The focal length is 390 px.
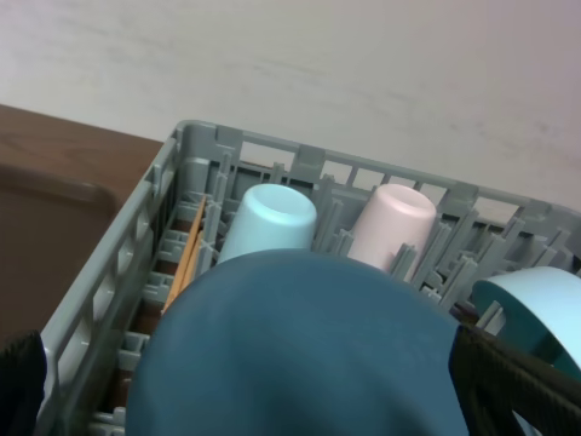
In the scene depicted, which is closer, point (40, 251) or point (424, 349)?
point (424, 349)

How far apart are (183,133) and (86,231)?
5.34 inches

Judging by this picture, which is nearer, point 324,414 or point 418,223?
point 324,414

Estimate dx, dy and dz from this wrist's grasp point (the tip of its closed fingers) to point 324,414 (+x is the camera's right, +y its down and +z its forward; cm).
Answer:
(2.3, 3.9, 5.3)

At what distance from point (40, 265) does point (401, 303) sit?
28.3 cm

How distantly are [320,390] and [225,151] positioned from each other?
0.327 metres

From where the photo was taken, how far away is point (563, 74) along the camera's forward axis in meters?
0.570

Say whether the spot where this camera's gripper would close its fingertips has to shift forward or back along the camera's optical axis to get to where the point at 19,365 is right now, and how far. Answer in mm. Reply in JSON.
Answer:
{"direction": "back", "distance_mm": 20}

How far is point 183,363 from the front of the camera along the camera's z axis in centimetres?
14.8

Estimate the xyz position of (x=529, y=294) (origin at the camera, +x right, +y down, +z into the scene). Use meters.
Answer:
(0.153, 0.049, 0.268)

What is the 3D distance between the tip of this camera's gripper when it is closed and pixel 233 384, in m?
0.061

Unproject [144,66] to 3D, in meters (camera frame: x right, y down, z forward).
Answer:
(-0.210, -0.219, 0.544)

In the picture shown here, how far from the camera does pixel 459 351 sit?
9.2cm

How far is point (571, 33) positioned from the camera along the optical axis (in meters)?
0.544

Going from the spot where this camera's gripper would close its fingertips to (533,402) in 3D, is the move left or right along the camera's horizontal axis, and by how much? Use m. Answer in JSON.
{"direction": "right", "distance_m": 0.049}

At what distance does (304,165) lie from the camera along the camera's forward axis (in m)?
0.452

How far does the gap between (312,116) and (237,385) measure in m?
0.493

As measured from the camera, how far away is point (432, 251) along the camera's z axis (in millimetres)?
472

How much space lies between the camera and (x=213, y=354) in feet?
0.511

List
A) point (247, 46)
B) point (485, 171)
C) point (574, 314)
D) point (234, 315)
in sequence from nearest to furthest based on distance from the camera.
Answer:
point (234, 315) < point (574, 314) < point (247, 46) < point (485, 171)

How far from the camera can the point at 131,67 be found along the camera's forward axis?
543 mm

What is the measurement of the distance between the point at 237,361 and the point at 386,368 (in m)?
0.066

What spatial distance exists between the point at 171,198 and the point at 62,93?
33.3 cm

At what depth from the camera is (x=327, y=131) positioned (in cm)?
60.0

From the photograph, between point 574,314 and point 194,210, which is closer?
point 574,314

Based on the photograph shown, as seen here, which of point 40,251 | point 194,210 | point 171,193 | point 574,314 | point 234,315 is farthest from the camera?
point 194,210

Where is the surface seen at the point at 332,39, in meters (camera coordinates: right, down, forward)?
(0.055, -0.241, 0.535)
